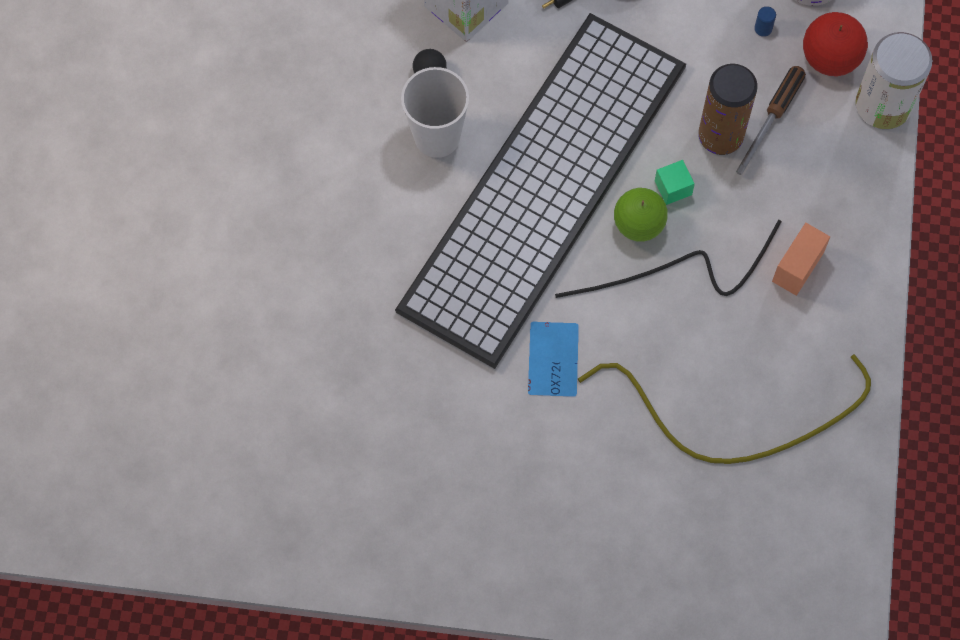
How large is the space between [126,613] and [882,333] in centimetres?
135.6

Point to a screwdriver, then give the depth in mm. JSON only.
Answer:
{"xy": [776, 109], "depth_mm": 2369}

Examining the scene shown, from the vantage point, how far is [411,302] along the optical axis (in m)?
2.29

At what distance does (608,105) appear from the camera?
2374 millimetres

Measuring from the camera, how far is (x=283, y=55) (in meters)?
2.42

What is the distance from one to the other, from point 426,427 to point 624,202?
0.34 m

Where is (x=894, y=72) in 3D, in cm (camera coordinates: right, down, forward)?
(45.7, -27.3, 227.0)

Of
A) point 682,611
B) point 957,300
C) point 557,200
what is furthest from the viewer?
point 957,300

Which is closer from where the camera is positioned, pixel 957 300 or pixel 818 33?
pixel 818 33

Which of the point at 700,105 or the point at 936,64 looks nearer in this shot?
the point at 700,105

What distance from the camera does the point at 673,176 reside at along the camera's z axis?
2327 millimetres

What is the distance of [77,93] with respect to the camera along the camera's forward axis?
2.40m

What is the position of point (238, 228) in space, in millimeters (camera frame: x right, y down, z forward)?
(-275, -104, 2343)

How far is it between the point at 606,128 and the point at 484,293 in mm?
247

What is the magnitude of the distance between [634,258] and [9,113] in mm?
745

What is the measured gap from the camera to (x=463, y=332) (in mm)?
2281

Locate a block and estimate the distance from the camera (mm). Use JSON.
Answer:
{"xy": [674, 182], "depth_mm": 2324}

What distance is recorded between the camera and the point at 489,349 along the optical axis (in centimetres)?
227.4

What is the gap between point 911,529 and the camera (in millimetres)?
3160
